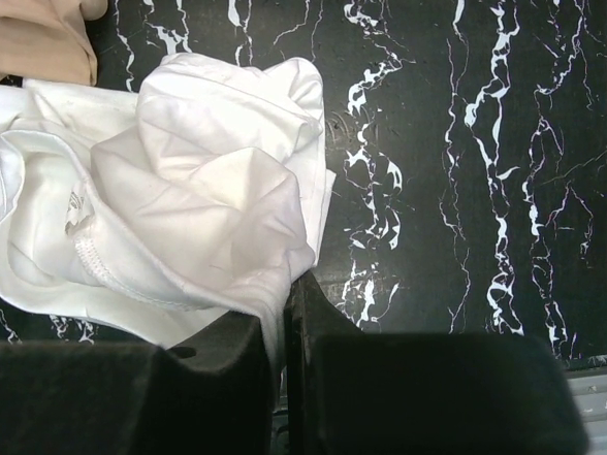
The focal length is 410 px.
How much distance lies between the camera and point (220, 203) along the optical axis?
0.680 ft

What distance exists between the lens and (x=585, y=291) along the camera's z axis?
0.391 m

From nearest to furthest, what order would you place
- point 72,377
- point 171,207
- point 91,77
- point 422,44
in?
point 72,377 < point 171,207 < point 91,77 < point 422,44

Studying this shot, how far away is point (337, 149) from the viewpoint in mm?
356

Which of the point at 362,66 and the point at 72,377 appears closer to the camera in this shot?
the point at 72,377

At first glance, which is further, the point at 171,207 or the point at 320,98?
the point at 320,98

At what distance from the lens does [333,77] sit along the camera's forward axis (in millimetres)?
351

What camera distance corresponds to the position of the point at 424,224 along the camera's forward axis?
1.212 ft

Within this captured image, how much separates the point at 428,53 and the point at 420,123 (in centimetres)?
6.2

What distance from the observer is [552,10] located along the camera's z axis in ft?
1.201

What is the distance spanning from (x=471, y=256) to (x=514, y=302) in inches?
2.57

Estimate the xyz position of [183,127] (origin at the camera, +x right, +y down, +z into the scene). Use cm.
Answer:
(-8.5, -7.0, 28.7)

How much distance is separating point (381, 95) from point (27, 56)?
11.11 inches

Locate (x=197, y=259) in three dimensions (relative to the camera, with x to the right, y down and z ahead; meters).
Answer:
(-0.047, 0.014, 0.183)

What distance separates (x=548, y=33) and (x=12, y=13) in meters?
0.435

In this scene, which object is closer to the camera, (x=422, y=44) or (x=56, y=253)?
(x=56, y=253)

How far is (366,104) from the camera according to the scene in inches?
14.01

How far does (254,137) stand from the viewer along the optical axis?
0.307 meters

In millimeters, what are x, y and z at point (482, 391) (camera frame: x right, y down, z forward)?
(14, 13, 32)

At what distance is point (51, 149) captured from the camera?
0.719 feet

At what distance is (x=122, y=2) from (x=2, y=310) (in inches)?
10.73

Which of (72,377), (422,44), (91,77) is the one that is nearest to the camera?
(72,377)

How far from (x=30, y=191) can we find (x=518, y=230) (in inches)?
15.23
